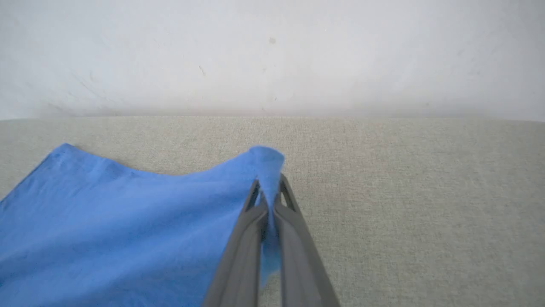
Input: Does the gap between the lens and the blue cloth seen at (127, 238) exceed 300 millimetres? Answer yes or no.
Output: No
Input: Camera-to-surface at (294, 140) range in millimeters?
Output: About 265 millimetres
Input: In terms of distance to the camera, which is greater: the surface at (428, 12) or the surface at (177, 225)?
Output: The surface at (428, 12)
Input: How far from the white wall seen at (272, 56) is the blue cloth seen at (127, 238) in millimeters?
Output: About 298 millimetres
